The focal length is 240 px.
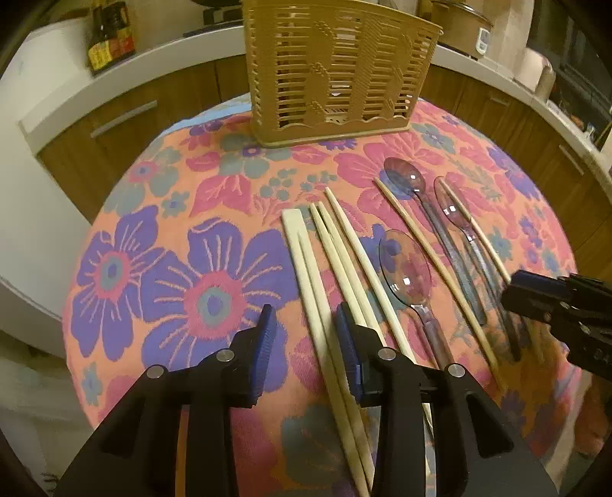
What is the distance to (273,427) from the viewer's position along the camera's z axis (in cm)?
9.8

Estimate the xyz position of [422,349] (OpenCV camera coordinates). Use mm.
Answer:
(70, 58, 120)

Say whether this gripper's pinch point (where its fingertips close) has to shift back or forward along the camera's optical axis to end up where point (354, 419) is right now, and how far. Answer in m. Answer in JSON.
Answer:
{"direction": "back", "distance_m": 0.030}

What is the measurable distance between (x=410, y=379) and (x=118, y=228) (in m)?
0.22

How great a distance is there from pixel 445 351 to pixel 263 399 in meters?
0.11

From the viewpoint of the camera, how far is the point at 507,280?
0.469ft

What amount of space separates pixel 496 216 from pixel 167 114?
48.5cm

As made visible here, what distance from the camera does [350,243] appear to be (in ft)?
0.51

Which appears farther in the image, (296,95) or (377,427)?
(296,95)

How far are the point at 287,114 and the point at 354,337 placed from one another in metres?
0.18

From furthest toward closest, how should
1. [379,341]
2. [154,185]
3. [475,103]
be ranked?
1. [475,103]
2. [154,185]
3. [379,341]

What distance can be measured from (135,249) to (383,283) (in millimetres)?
180

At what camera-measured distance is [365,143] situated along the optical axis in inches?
8.49

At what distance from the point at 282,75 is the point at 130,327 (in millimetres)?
215

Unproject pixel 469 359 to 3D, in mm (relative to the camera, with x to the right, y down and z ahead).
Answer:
(108, 70, 116)

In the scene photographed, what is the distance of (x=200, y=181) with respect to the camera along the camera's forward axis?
18.0 centimetres

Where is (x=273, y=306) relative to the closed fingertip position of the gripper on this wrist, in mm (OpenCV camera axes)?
(-18, -5, 1)

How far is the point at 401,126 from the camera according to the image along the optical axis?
236mm

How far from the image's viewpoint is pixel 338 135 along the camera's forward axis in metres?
0.21

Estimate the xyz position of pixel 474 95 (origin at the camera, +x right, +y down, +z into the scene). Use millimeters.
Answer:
(480, -450, 420)

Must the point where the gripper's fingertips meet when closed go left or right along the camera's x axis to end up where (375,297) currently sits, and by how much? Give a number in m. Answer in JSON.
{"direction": "right", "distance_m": 0.043}

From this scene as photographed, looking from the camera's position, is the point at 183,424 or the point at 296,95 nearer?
the point at 183,424

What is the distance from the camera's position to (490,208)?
0.608 feet

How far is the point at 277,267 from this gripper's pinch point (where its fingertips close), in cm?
3.4

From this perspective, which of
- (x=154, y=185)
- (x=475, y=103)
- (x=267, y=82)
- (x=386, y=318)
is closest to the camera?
(x=386, y=318)

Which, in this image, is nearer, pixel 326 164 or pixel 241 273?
pixel 241 273

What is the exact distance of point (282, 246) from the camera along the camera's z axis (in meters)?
0.15
